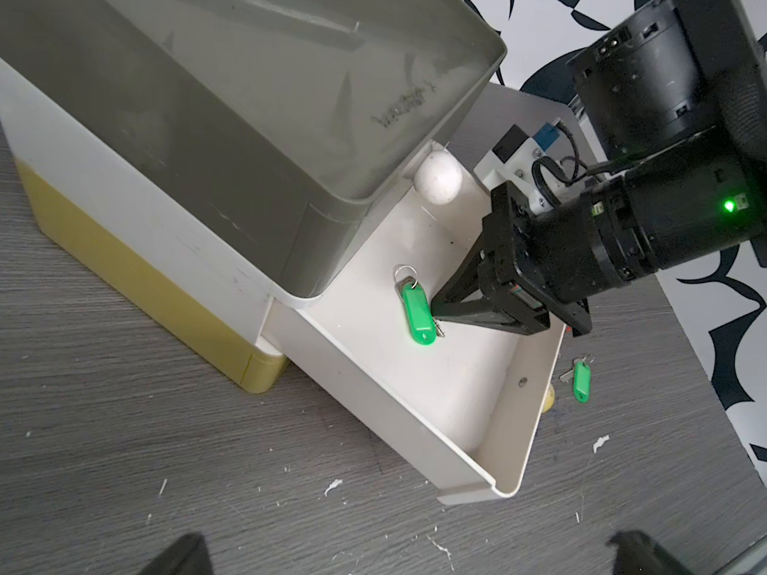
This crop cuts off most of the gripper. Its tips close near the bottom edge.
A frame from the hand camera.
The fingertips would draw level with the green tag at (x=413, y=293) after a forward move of twenty-four centimetres.
